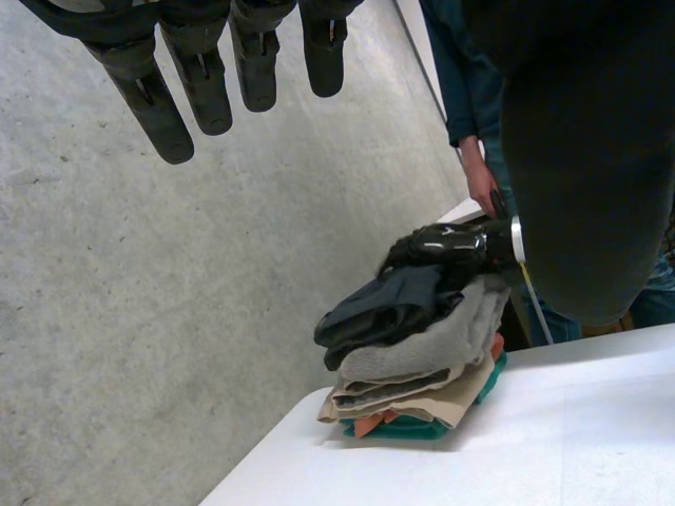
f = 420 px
Looking at the grey towel at [422, 353] and the point at [253, 352], what sits nearer the lens is the grey towel at [422, 353].
Measured from the camera, the closer of the point at [266, 193] and the point at [548, 392] is the point at [548, 392].
In this photo, of the point at [32, 81] and the dark garment at [382, 308], the more distant one is the point at [32, 81].
The distance between the lens and the point at [265, 150] is 1081 millimetres.
Out of the point at [460, 65] and the point at [142, 477], the one further from the camera is the point at [460, 65].
